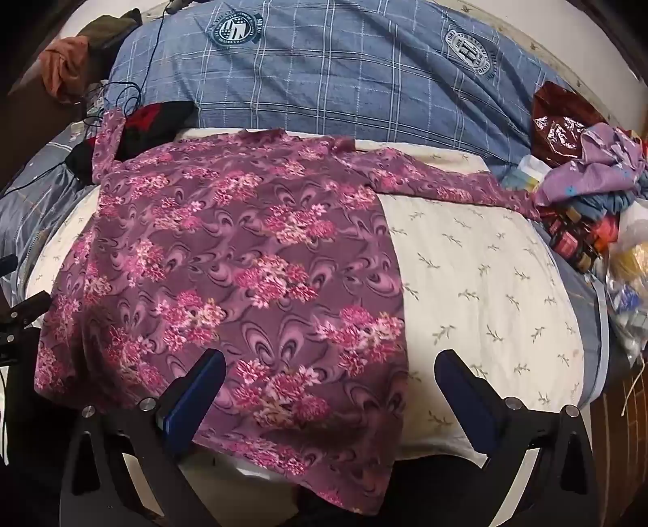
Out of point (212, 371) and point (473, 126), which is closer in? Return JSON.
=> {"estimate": "point (212, 371)"}
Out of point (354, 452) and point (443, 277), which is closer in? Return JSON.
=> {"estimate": "point (354, 452)"}
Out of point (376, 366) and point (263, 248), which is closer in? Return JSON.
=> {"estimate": "point (376, 366)"}
